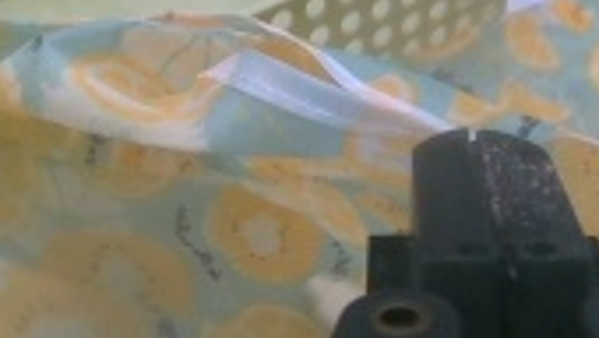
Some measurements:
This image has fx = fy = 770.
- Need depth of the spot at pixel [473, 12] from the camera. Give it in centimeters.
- 34.3 centimeters
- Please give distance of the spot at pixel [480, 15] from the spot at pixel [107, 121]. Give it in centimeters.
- 22.8 centimeters
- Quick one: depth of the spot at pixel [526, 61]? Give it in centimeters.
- 33.4 centimeters
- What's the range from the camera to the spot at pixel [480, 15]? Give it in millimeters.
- 347 millimeters
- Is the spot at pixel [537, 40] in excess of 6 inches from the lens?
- Yes
